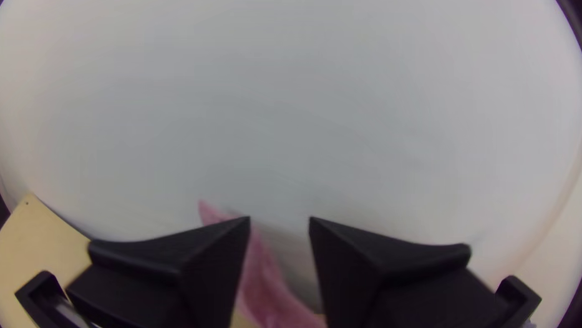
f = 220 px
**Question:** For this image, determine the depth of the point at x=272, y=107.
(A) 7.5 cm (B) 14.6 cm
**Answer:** B

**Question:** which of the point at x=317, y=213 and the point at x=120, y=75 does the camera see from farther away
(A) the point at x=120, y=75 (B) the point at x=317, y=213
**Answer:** B

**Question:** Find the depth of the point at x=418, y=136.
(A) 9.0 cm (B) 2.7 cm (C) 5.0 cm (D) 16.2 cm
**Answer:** D

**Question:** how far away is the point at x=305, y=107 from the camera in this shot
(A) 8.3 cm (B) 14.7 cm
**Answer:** B

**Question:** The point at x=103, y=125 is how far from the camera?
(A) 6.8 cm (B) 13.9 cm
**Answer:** B

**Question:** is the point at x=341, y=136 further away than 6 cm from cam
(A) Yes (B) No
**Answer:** A

